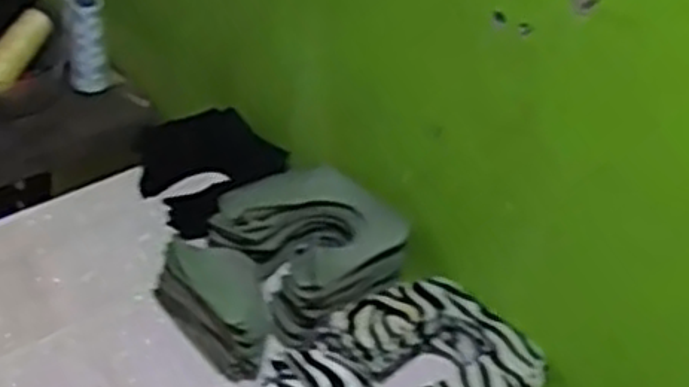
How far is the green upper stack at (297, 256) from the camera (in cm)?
89.1
